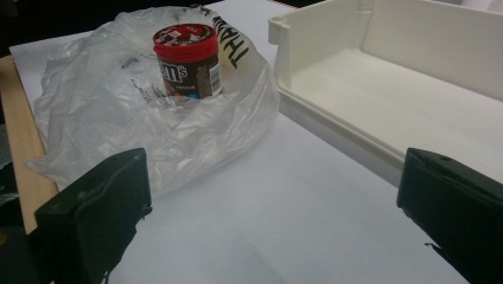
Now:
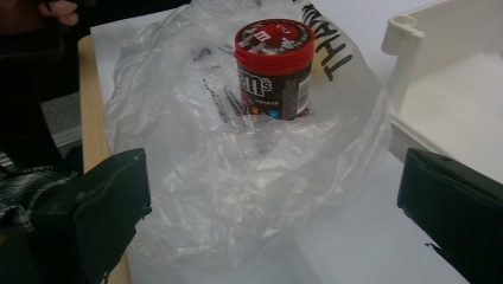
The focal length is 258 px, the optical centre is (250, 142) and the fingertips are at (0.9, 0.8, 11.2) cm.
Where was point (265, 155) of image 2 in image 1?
[183, 120]
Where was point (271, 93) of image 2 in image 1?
[188, 78]
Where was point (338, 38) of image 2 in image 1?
[239, 37]
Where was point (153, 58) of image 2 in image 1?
[81, 59]
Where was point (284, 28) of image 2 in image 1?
[192, 28]
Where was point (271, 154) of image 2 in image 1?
[188, 118]
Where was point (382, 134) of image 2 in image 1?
[266, 91]
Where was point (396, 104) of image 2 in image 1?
[285, 81]
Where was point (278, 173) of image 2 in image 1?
[193, 128]
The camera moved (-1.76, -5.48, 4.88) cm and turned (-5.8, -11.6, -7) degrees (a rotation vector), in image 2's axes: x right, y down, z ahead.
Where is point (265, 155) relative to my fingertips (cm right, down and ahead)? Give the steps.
Same point in image 1: (183, 120)
Lens distortion: small
Corrected for the turn = (183, 120) rotated by (5.8, 11.6, 7) degrees = (241, 90)
Parallax in y = 90 − 155 = -65 px
Pixels from centre = 90 − 142 = -52 px
Depth = (focal length × move down − pixels from centre × move ahead) / parallax = (258 × (-5.48) − (-52) × 4.88) / (-65) = (-1413.84 − (-253.76)) / (-65) = -1160.08 / (-65) = 17.8 cm
Right of the camera = (x − centre x) × depth / focal length = (265 − 250) × 17.8 / 258 = 1.0 cm
Down from the camera = (y − centre y) × depth / focal length = (155 − 142) × 17.8 / 258 = 0.9 cm
Offset = (right, down, depth) − fingertips = (1.0, 0.9, 17.8) − (0.9, 0.8, 11.2) = (0.1, 0.1, 6.6) cm
Between the fingers? no
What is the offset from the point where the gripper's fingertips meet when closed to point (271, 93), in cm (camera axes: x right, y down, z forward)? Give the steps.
Same point in image 1: (188, 78)
Lens distortion: small
Corrected for the turn = (188, 78) rotated by (5.8, 11.6, 7) degrees = (250, 47)
Parallax in y = 47 − 93 = -46 px
Pixels from centre = 47 − 142 = -95 px
Depth = (focal length × move down − pixels from centre × move ahead) / parallax = (258 × (-5.48) − (-95) × 4.88) / (-46) = (-1413.84 − (-463.6)) / (-46) = -950.24 / (-46) = 20.7 cm
Right of the camera = (x − centre x) × depth / focal length = (271 − 250) × 20.7 / 258 = 1.7 cm
Down from the camera = (y − centre y) × depth / focal length = (93 − 142) × 20.7 / 258 = -3.9 cm
Offset = (right, down, depth) − fingertips = (1.7, -3.9, 20.7) − (0.9, 0.8, 11.2) = (0.8, -4.7, 9.5) cm
Between the fingers? no
